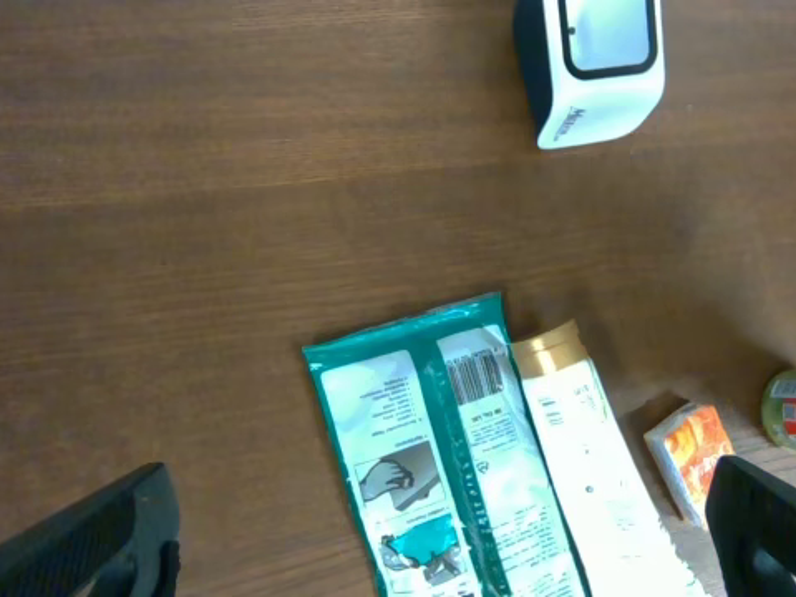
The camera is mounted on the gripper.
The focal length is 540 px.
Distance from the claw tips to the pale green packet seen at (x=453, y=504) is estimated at 27.4 cm.
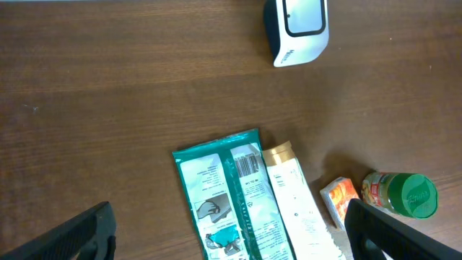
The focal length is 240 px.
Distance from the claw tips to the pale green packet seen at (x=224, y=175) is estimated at 27.0 cm.
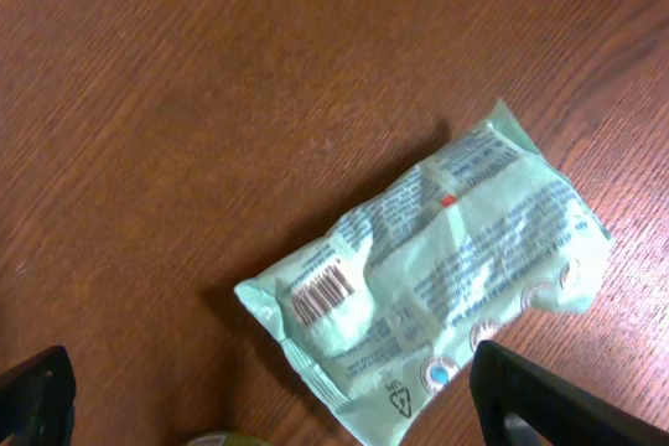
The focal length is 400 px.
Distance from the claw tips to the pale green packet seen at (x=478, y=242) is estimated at 8.3 cm.
